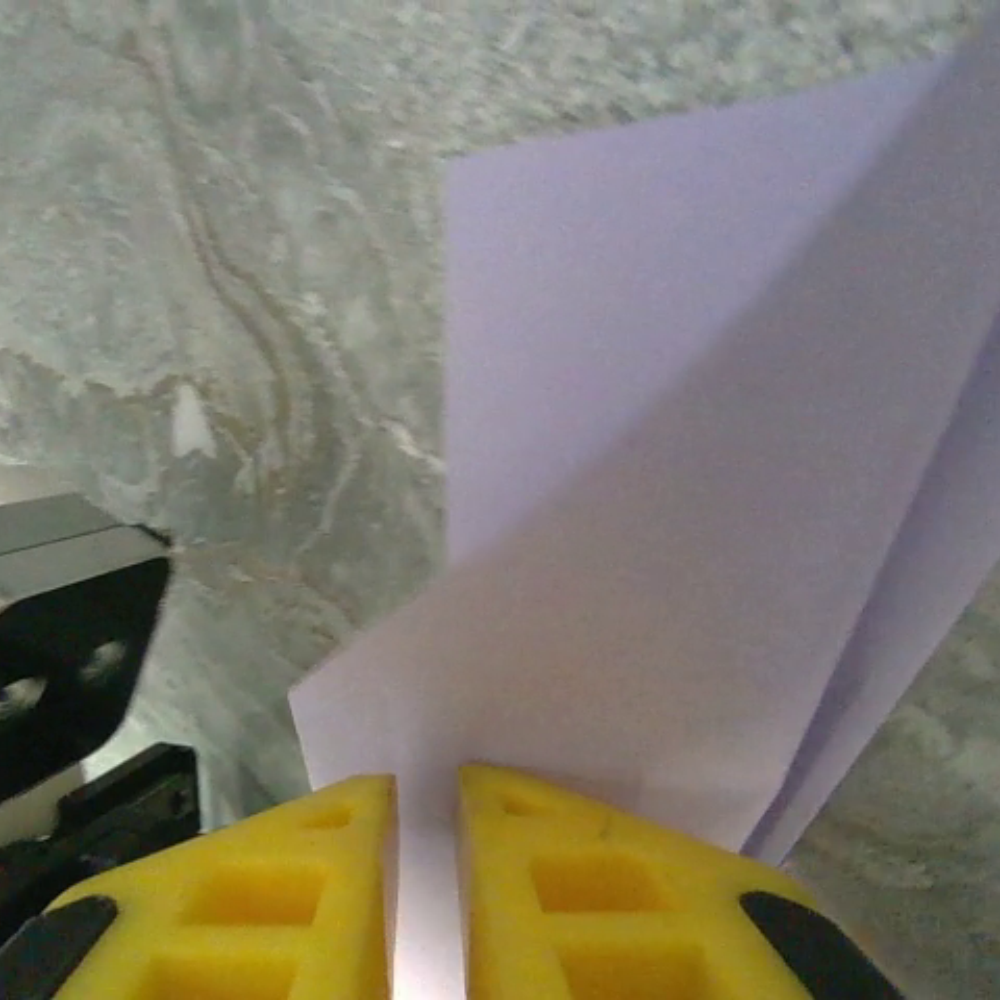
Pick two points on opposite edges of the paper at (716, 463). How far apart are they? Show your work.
Actual span ≈ 7.9 cm
Endpoints: (622, 129), (814, 811)
Span in pixels = √((814 − 622)² + (811 − 129)²) = 709 px
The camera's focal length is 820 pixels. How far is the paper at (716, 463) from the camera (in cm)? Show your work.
Distance = focal length × actual span / span in pixels = 820 × 7.9 / 709 = 9.1 cm
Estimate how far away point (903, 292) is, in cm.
7.4
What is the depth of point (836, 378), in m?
0.079
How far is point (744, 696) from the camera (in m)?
0.091
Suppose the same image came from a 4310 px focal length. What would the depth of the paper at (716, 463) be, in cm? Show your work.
Distance = focal length × actual span / span in pixels = 4310 × 7.9 / 709 = 48.0 cm
